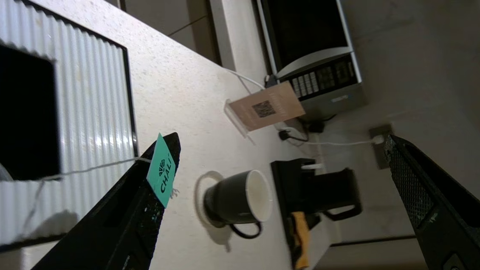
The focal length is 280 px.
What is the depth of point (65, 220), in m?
0.141
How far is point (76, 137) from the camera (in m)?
0.156
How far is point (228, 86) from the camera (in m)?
0.673
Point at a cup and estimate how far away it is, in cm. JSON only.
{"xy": [238, 200], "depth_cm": 44.6}
